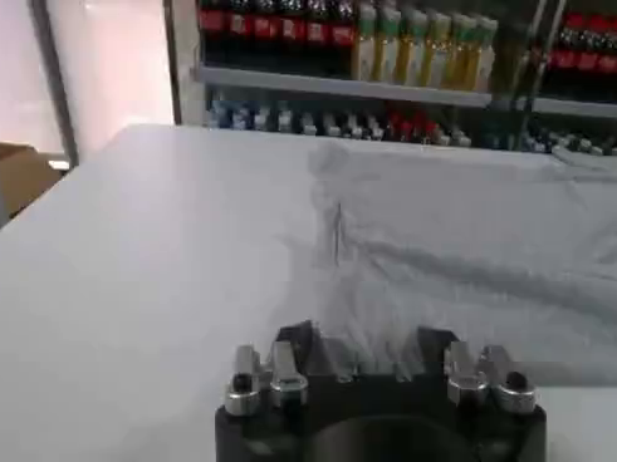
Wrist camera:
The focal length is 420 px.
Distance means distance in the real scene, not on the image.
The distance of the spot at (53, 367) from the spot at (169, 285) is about 0.075 meters.
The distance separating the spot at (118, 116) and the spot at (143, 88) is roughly 0.173 meters.
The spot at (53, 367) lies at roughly 0.209 meters from the camera.
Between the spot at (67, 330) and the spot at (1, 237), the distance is 0.118 meters.
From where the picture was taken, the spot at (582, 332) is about 0.244 meters away.
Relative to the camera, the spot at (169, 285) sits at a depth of 0.267 meters.
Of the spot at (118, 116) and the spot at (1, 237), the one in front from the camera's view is the spot at (1, 237).
